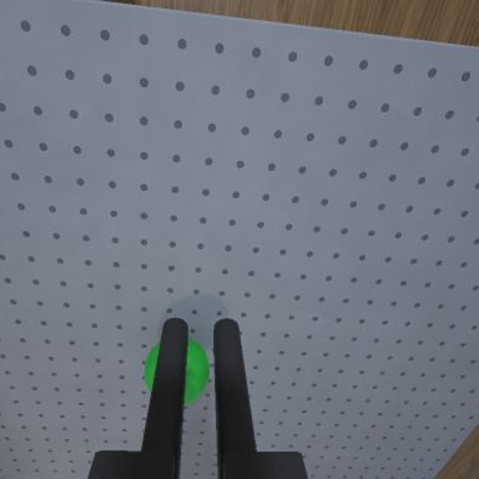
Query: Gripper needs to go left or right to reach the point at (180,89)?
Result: Left, as far as I can tell.
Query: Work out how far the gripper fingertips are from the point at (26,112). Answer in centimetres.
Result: 21.0 cm, roughly.
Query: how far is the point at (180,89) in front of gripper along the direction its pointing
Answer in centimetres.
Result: 13.9 cm forward.
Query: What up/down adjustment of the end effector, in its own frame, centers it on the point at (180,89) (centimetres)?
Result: 10.5 cm up.
